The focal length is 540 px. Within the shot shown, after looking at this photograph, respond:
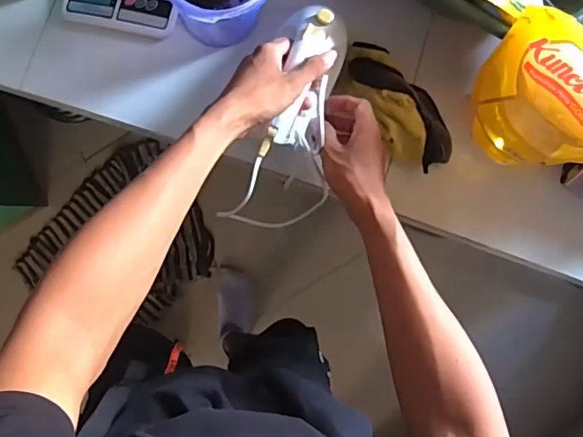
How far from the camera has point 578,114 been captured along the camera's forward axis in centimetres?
54.2

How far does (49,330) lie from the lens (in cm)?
30.7

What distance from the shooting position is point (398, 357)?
0.467m

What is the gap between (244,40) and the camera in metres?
0.676

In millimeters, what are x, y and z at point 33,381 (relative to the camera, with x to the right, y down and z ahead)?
(-145, 93, 273)

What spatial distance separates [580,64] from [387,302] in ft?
1.042

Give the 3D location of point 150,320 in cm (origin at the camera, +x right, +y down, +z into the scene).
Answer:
(-36.6, 26.6, 136.1)

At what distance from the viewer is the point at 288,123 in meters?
0.566

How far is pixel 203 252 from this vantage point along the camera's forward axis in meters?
1.385

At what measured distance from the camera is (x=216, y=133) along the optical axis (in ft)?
1.510

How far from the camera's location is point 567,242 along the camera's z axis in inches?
27.86

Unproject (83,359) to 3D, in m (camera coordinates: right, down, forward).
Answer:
(-0.134, 0.092, 0.324)

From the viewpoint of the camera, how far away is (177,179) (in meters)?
0.424
